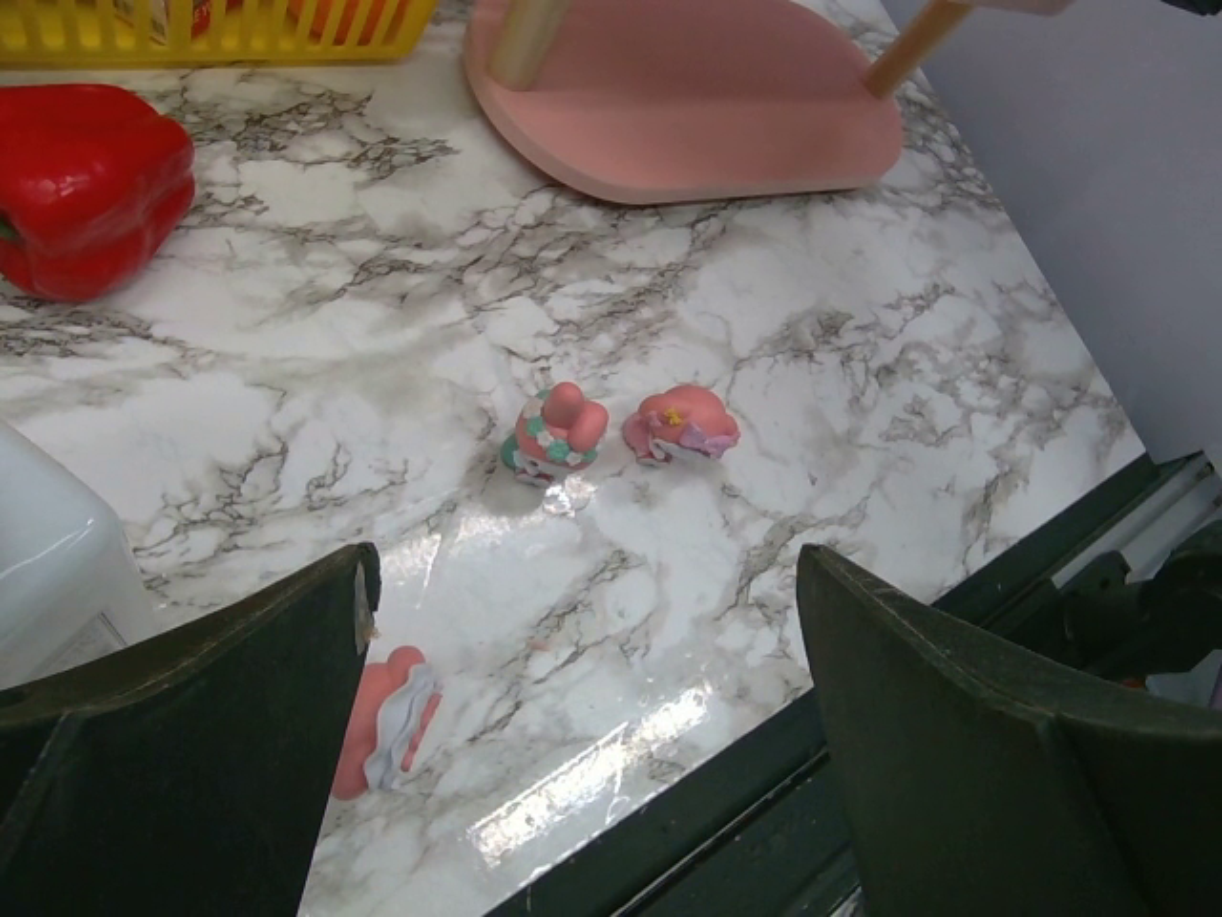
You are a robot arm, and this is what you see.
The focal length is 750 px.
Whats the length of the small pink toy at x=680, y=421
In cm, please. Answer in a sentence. Measured along its longest side, the small pink toy at x=680, y=421 is about 6.4 cm.
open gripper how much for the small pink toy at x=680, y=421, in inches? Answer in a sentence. The small pink toy at x=680, y=421 is roughly 1.4 in across.
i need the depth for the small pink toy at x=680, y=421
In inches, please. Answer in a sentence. The distance from the camera to the small pink toy at x=680, y=421 is 15.3 in.
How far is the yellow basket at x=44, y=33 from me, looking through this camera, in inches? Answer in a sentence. The range from the camera to the yellow basket at x=44, y=33 is 13.2 in.
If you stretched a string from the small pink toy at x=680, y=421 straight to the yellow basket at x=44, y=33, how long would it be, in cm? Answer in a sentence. Between the small pink toy at x=680, y=421 and the yellow basket at x=44, y=33, the distance is 34.2 cm.
